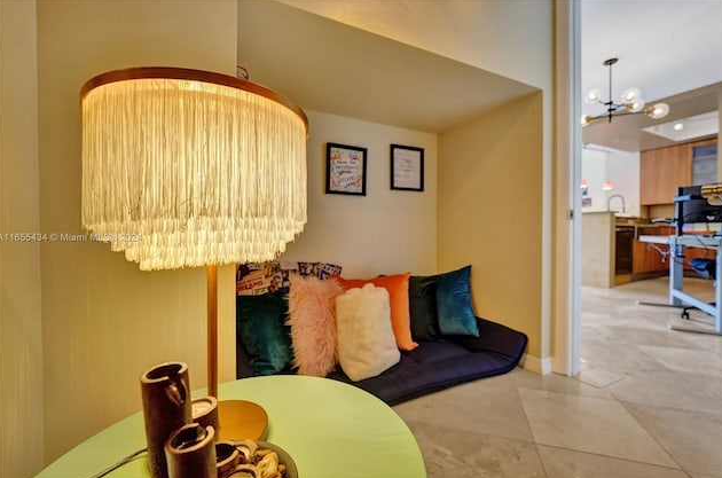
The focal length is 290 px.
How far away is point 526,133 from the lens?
1757 mm

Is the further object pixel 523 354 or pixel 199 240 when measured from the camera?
pixel 523 354

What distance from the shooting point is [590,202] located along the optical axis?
6.52 m

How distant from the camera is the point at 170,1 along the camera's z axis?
2.82 ft

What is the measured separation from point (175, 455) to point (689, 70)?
17.0 feet

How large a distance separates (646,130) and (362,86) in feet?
17.8

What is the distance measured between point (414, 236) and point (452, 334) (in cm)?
83

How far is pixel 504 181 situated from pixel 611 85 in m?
3.15

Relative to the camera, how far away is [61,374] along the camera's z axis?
2.52 feet

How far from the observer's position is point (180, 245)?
0.58 metres

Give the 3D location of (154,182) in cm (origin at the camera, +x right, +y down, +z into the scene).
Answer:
(-34, -9, 48)

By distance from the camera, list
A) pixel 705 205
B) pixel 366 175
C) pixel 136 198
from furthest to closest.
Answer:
pixel 705 205 > pixel 366 175 > pixel 136 198

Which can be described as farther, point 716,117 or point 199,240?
point 716,117

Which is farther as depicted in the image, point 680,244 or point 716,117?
point 716,117

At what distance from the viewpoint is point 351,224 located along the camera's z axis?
214 cm

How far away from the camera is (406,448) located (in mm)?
575

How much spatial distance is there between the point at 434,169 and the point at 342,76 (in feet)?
3.99

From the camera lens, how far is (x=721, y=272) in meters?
2.39

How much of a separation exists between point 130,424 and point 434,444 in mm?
1036

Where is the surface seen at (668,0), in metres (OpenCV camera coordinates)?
(2.28, -1.76, 2.13)

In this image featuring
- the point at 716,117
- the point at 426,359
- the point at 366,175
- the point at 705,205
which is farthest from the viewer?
the point at 716,117

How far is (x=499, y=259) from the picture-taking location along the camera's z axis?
1.94m

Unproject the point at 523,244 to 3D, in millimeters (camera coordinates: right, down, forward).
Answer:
(998, 34, 1780)
